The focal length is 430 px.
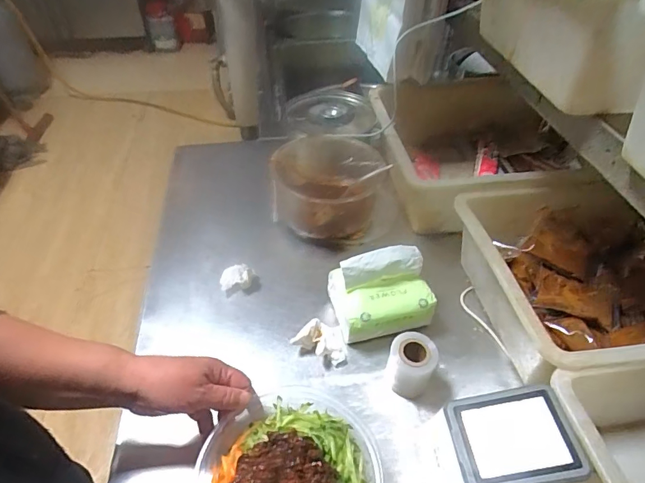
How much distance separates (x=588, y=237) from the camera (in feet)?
2.056

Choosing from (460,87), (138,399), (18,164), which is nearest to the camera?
(138,399)

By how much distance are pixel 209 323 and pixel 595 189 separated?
575mm

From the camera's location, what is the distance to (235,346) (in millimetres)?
560

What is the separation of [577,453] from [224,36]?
2.211m

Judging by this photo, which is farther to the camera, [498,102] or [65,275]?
[65,275]

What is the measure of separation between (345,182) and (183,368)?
1.316ft

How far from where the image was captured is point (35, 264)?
1.918m

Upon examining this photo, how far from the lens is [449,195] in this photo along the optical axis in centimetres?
62.7

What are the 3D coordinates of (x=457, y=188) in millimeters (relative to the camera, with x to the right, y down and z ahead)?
(191, -75, 608)

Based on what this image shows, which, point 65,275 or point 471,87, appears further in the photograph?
point 65,275

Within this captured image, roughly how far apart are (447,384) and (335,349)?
14.4 cm

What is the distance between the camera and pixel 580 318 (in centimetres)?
52.8

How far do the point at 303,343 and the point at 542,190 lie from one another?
40.5 cm

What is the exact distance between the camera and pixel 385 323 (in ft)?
1.749

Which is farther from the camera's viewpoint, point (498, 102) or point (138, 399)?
point (498, 102)

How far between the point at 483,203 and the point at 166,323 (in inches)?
18.50

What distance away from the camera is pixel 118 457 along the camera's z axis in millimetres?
454

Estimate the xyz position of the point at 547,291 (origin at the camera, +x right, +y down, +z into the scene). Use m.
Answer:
(0.289, 0.064, 0.554)

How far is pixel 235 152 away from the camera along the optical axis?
85.7cm

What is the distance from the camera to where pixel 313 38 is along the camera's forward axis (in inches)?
56.99

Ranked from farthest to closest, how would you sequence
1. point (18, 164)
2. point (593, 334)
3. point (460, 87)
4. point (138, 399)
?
point (18, 164), point (460, 87), point (593, 334), point (138, 399)

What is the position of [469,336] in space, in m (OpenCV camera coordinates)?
(0.193, 0.125, 0.567)
